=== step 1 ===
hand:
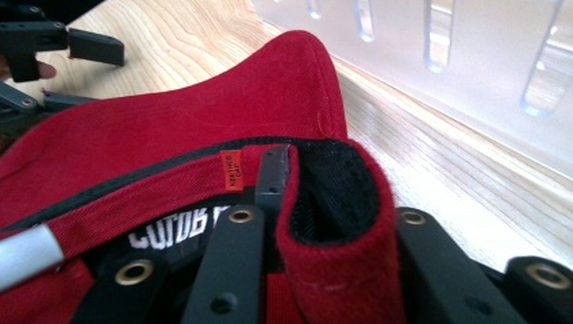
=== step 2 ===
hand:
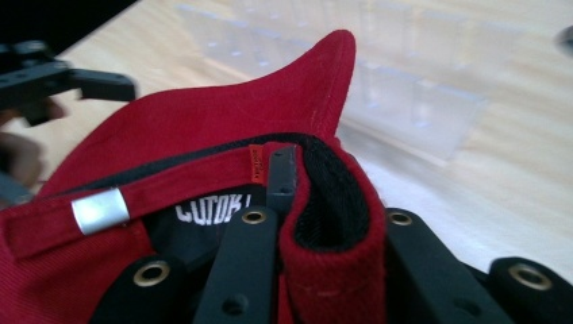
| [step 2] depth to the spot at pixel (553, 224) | 18.9 cm |
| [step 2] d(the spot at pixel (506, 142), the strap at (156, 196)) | 24.6 cm |
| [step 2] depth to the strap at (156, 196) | 15.1 cm |
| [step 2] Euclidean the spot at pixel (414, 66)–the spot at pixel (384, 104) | 8.6 cm |
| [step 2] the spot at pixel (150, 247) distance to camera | 15.2 cm |
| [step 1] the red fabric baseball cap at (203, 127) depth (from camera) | 18.3 cm |
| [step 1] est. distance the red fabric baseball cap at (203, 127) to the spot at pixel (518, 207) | 16.3 cm |
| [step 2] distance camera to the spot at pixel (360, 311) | 6.1 cm |
